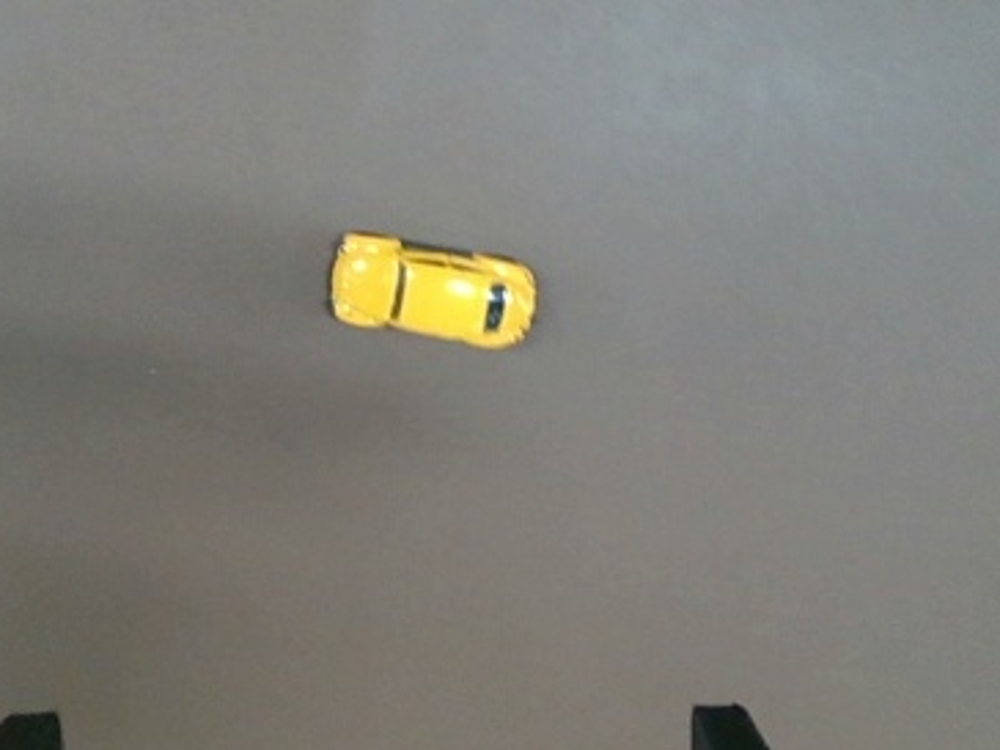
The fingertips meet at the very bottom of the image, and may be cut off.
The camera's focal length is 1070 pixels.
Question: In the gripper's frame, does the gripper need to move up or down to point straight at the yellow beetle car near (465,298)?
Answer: up

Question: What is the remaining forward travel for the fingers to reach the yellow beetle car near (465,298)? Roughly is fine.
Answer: approximately 37 cm

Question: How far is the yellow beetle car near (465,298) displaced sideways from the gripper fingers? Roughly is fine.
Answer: right: 2 cm

